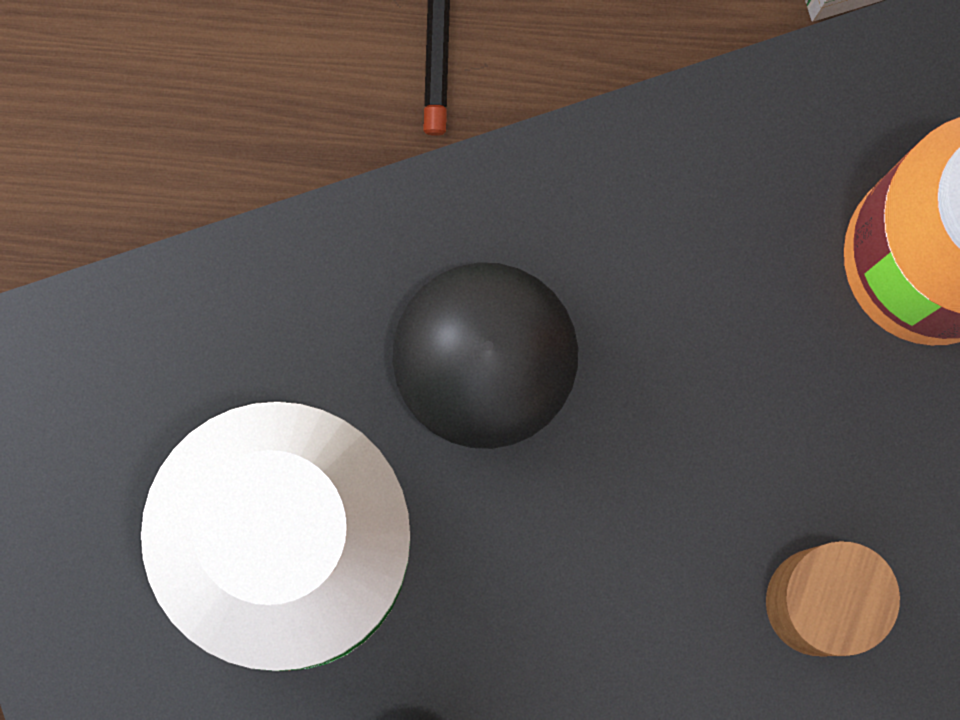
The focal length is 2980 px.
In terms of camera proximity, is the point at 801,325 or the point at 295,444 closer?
the point at 295,444

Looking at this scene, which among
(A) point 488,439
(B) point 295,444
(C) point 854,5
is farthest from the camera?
(C) point 854,5

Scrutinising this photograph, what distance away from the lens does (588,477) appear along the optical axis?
0.705 metres

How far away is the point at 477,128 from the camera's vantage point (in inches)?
42.18

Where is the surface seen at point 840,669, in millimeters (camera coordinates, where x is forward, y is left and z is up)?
(702, -85, -73)

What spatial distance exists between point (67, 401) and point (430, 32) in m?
0.394

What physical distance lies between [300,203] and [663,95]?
3.57 inches

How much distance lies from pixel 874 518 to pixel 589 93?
39.5 centimetres

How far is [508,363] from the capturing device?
0.665 meters

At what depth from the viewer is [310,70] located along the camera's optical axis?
1.072 meters

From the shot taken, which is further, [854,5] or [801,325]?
[854,5]

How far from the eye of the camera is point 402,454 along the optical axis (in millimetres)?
704

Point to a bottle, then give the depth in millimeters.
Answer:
(276,537), 581 millimeters

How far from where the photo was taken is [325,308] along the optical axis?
0.707 metres

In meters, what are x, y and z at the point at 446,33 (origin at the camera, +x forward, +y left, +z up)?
(1.069, 0.012, 0.117)

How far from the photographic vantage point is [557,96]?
1073mm

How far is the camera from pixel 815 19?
1075 millimetres
